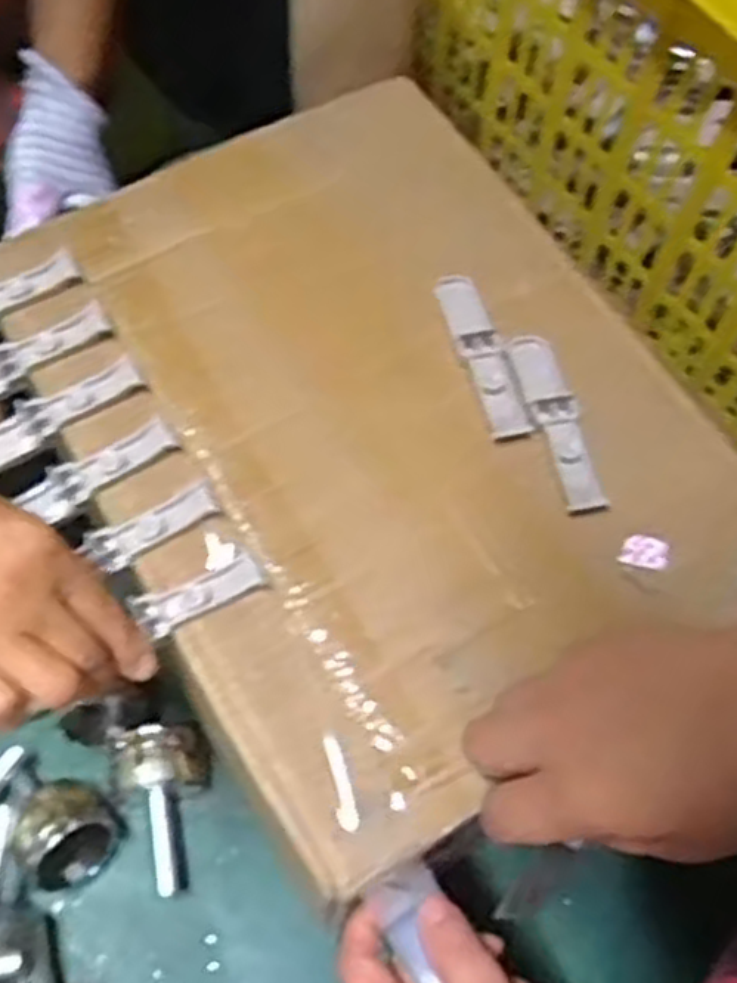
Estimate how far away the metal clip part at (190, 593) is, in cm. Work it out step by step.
Opposite edges: (138, 624), (265, 570)
Actual size ≈ 6.2 cm
Size in pixels = sqrt((265 - 138)^2 + (624 - 570)^2) = 138 px
Focal length ≈ 1010 px
Depth = focal length * actual size / size in pixels = 1010 * 6.2 / 138 = 45.4 cm
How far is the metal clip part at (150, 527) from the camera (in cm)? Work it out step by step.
Opposite edges: (88, 560), (216, 498)
Actual size ≈ 6.6 cm
Size in pixels = sqrt((216 - 88)^2 + (560 - 498)^2) = 142 px
Depth = focal length * actual size / size in pixels = 1010 * 6.6 / 142 = 46.9 cm
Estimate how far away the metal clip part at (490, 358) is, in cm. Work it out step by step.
Opposite edges: (449, 276), (516, 438)
Actual size ≈ 8.8 cm
Size in pixels = sqrt((516 - 449)^2 + (438 - 276)^2) = 175 px
Depth = focal length * actual size / size in pixels = 1010 * 8.8 / 175 = 50.8 cm
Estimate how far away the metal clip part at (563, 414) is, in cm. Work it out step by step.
Opposite edges: (524, 336), (595, 510)
Actual size ≈ 9.1 cm
Size in pixels = sqrt((595 - 524)^2 + (510 - 336)^2) = 188 px
Depth = focal length * actual size / size in pixels = 1010 * 9.1 / 188 = 48.9 cm
